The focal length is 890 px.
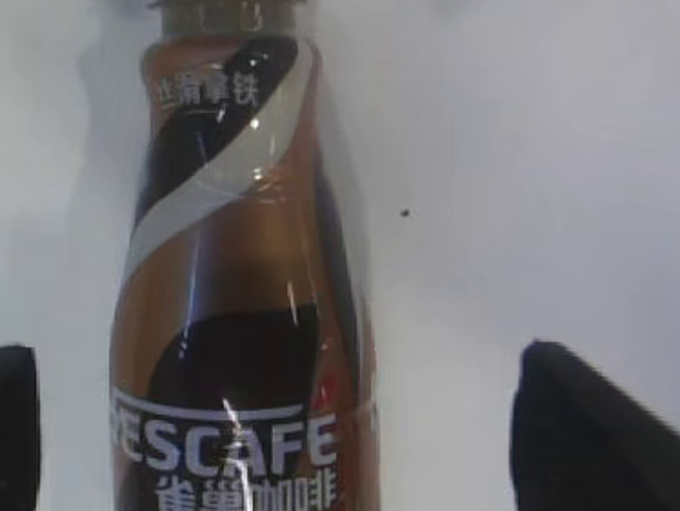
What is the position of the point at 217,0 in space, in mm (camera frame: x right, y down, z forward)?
(-23, -49, 167)

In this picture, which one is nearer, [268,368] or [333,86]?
[268,368]

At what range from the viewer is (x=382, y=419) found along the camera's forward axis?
0.765 ft

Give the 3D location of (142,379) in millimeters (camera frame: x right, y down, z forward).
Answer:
(-38, 24, 173)

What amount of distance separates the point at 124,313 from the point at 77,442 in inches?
2.65

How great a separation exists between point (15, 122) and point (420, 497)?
139mm

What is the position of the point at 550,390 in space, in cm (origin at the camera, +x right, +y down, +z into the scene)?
(2.4, 1.5, 10.9)

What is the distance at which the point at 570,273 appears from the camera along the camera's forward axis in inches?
8.95

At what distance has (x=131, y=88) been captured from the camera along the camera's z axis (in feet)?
0.692

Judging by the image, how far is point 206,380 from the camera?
0.169 m

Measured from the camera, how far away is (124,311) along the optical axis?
0.178 metres

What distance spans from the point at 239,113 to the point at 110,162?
0.059 meters

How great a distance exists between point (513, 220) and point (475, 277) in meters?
0.017

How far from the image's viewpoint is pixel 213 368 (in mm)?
169

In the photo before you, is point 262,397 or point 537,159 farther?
point 537,159

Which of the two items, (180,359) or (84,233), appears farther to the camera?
(84,233)

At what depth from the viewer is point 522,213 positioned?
22.3 centimetres

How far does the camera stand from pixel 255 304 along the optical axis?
170 millimetres

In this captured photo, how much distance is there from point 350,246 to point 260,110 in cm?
6.1

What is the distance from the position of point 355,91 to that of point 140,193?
0.062m

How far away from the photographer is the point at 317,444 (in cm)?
17.5
